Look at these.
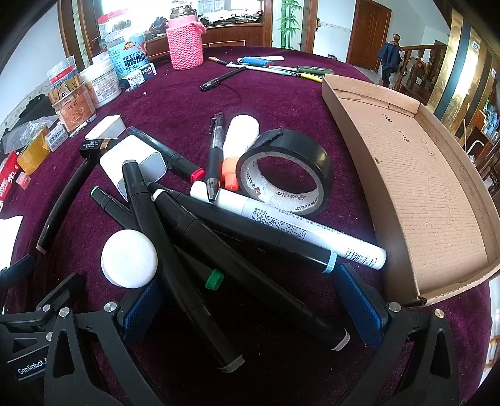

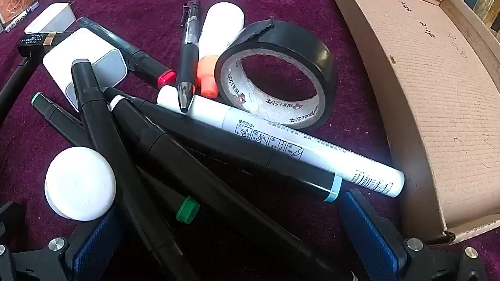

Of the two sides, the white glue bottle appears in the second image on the right.
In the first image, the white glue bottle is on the right.
